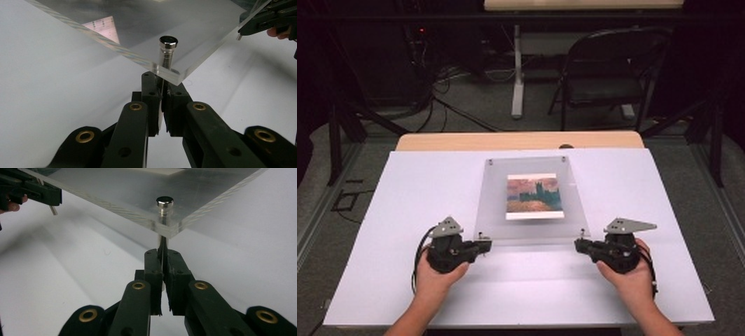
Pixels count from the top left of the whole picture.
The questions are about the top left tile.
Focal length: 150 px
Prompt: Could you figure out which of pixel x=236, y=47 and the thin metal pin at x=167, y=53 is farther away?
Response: Pixel x=236, y=47.

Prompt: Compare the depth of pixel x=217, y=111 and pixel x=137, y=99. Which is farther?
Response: Pixel x=217, y=111.

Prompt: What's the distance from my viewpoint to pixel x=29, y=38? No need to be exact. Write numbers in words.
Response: One hundred seventy-two millimetres.

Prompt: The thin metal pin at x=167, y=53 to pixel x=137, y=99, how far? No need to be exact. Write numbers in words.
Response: Thirty-one millimetres.

